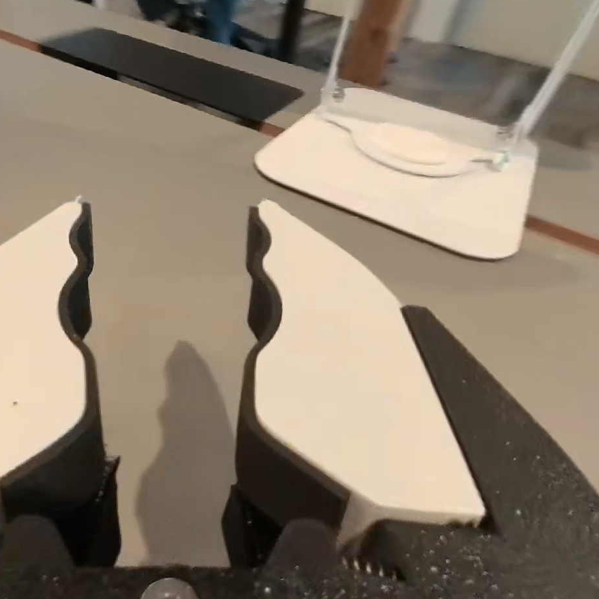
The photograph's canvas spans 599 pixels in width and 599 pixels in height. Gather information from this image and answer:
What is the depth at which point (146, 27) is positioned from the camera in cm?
55.3

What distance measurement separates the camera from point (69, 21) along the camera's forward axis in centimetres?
52.2

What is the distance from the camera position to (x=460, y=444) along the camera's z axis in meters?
0.08

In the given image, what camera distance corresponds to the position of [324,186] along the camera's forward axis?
1.153 ft

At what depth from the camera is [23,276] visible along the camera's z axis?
3.45 inches

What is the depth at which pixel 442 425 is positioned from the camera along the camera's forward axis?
79 mm

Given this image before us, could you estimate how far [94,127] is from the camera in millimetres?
349

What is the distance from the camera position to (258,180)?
34.4cm
